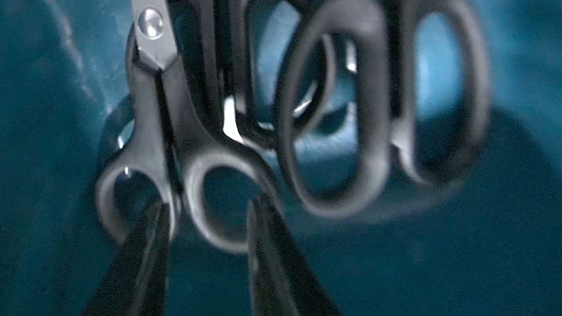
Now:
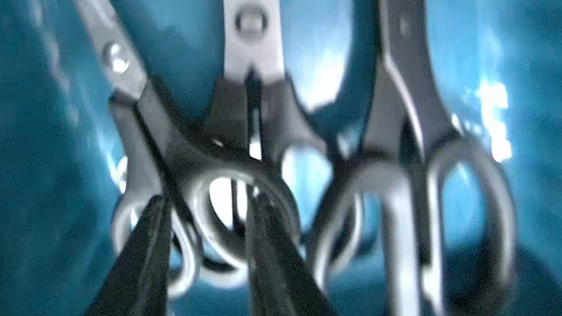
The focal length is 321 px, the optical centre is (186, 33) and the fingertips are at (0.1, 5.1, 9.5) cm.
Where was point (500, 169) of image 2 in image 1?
[479, 15]
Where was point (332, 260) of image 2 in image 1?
[301, 126]
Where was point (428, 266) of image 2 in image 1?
[399, 119]
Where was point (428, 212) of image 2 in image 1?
[401, 59]
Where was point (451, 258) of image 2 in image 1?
[423, 126]
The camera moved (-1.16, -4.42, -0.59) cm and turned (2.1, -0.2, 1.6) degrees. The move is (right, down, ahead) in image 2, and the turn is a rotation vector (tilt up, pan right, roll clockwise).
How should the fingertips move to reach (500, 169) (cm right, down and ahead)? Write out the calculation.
In image 1: (479, 15)
Lens distortion: small
Corrected for the turn = (479, 15) rotated by (-2.1, 0.2, -1.6) degrees = (480, 19)
Disparity in y = 19 - 169 = -150 px
Pixels from centre = 19 - 33 = -14 px
Depth = (focal length × move down - pixels from centre × move ahead) / disparity = (321 × (-4.42) - (-14) × (-0.59)) / (-150) = (-1418.82 - 8.26) / (-150) = -1427.08 / (-150) = 9.5 cm
Right of the camera ≈ 9.3 cm
Down from the camera ≈ 3.8 cm
From the fingertips = (right, down, depth) - fingertips = (9.3, 3.8, 9.5) - (0.1, 5.1, 9.5) = (9.2, -1.3, 0.0) cm
Is that point where the fingertips would close? no
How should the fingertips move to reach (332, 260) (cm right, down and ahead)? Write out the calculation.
In image 1: (301, 126)
Lens distortion: small
Corrected for the turn = (301, 126) rotated by (-2.1, 0.2, -1.6) degrees = (306, 136)
Disparity in y = 136 - 260 = -124 px
Pixels from centre = 136 - 33 = 103 px
Depth = (focal length × move down - pixels from centre × move ahead) / disparity = (321 × (-4.42) - 103 × (-0.59)) / (-124) = (-1418.82 - (-60.77)) / (-124) = -1358.05 / (-124) = 11.0 cm
Right of the camera ≈ 5.0 cm
Down from the camera ≈ 7.3 cm
From the fingertips = (right, down, depth) - fingertips = (5.0, 7.3, 11.0) - (0.1, 5.1, 9.5) = (4.9, 2.2, 1.5) cm
Is that point where the fingertips would close? no
